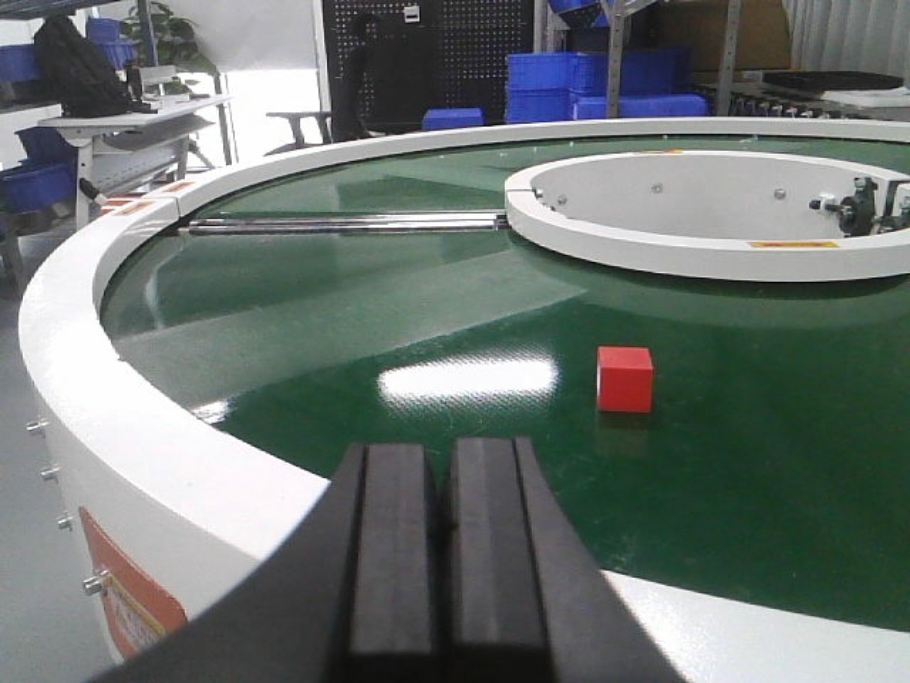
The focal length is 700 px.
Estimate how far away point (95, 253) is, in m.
0.785
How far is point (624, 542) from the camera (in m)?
0.370
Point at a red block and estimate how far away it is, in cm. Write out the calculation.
Pixel: (623, 366)
Edges: (625, 347), (625, 411)
Span in the image = 411 − 347 = 64 px
Physical span ≈ 4.7 cm
Distance from the camera = focal length × physical span / span in the image = 700 × 4.7 / 64 = 51.4 cm
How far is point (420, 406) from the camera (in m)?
0.520
